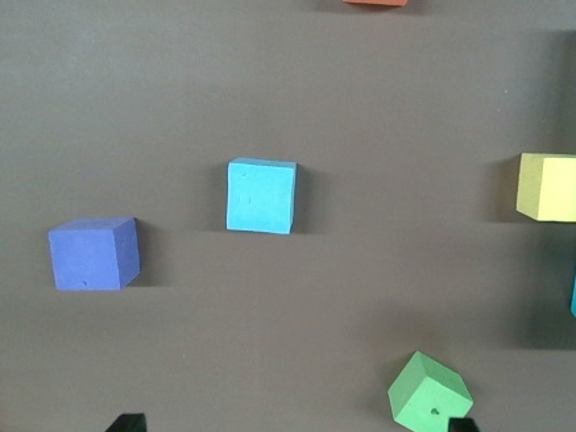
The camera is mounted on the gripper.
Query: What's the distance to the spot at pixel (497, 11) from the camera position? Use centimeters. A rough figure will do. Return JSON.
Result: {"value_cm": 48}
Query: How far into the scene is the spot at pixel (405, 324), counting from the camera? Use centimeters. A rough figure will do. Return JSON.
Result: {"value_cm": 55}
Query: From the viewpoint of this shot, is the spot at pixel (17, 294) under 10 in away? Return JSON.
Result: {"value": false}
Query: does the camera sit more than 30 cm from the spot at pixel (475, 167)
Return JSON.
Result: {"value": true}
